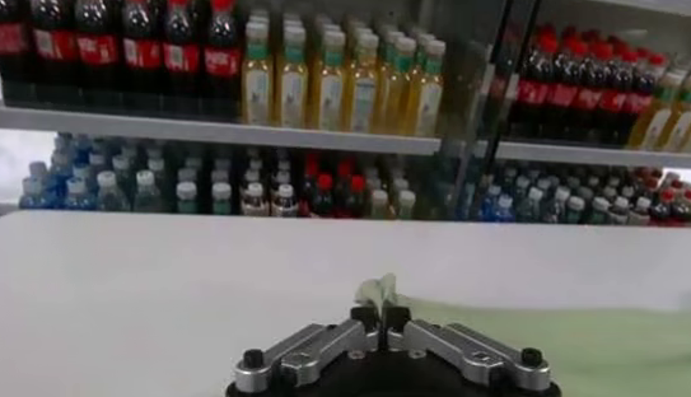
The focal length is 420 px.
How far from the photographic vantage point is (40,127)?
0.78 metres

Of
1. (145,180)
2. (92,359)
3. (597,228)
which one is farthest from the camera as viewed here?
(145,180)

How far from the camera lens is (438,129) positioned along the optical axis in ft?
3.06

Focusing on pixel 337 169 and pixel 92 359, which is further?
pixel 337 169

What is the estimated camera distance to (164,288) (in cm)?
32.2

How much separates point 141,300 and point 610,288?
41.9cm

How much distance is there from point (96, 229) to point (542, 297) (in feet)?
1.33

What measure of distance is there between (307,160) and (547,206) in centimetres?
64.2

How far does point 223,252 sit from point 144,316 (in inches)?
3.55

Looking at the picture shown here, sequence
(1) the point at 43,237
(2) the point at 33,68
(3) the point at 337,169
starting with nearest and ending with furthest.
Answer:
(1) the point at 43,237
(2) the point at 33,68
(3) the point at 337,169

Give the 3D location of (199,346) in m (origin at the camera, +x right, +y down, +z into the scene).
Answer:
(-0.098, 0.099, 0.279)

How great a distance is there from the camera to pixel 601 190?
118.7 cm

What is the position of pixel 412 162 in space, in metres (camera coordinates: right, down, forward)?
(0.179, -0.096, 1.116)

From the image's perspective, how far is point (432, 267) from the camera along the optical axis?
0.39 metres

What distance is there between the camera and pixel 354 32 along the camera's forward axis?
0.89 meters

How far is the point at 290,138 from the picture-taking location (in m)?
0.87

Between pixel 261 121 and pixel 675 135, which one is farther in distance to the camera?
pixel 675 135

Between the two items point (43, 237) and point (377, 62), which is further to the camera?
point (377, 62)

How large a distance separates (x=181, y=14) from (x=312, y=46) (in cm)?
24.6

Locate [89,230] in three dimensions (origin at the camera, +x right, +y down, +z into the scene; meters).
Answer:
(-0.224, 0.028, 0.369)

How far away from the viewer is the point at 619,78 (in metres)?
0.96

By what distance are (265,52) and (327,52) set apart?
0.12 metres

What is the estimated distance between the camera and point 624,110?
1002 mm
